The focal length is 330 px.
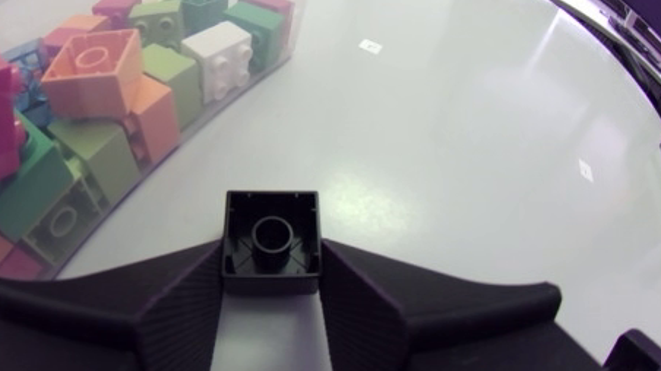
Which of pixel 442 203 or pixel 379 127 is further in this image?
pixel 379 127

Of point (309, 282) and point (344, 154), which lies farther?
point (344, 154)

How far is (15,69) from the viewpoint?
0.05 metres

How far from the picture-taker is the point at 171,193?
12.9 centimetres

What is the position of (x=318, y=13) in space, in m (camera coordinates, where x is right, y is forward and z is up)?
(-0.006, 0.250, 0.142)

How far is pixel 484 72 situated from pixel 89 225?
11.29 inches

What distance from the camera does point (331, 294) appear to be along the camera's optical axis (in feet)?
0.30

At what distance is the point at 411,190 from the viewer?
15.6cm

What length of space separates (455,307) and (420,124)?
152 millimetres

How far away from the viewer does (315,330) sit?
4.31 inches

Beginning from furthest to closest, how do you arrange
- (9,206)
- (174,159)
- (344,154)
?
(344,154) > (174,159) > (9,206)

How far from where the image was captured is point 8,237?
0.06m

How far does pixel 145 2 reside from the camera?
7.5 cm

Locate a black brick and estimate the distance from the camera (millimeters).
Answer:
(272, 231), 110 millimeters

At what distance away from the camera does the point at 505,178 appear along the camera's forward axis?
17.5 centimetres

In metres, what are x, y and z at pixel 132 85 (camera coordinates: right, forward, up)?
(-0.066, 0.093, 0.033)

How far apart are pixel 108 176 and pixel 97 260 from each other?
35 millimetres

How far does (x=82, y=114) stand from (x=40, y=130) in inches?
0.62
